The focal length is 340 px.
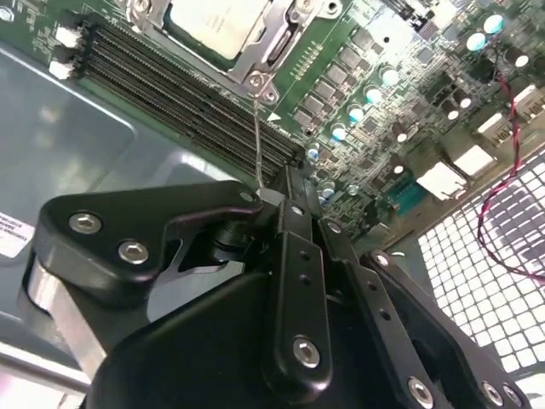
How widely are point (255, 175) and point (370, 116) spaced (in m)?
0.084

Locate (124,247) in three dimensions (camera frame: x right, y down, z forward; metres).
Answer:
(-0.031, 0.010, 0.072)

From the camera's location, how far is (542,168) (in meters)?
0.159

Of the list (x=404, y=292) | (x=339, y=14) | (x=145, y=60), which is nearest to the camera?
(x=404, y=292)

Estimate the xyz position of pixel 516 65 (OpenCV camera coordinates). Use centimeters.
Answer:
(12.2, -6.8, 16.5)

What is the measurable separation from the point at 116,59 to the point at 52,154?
67mm

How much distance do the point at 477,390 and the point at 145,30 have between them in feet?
0.689

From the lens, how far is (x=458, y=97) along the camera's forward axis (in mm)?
179

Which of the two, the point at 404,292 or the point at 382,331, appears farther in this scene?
the point at 404,292

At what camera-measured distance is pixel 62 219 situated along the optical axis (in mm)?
70

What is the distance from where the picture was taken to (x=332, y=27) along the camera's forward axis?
0.175 meters

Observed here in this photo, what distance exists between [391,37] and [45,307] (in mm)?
186

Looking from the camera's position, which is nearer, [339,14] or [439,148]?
[339,14]

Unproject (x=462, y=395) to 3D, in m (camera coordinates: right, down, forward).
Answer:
(0.046, 0.047, 0.080)

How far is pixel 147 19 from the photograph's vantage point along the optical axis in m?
0.176

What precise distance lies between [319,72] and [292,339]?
0.161 m

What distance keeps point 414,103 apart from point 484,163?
50mm

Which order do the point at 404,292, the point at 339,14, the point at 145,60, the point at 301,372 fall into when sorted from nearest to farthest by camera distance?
1. the point at 301,372
2. the point at 404,292
3. the point at 339,14
4. the point at 145,60

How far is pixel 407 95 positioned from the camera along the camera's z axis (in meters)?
0.192

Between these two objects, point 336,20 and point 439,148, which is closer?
point 336,20

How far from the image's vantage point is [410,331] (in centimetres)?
10.2

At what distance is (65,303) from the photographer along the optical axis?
0.069 m

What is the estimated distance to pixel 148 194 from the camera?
0.090m
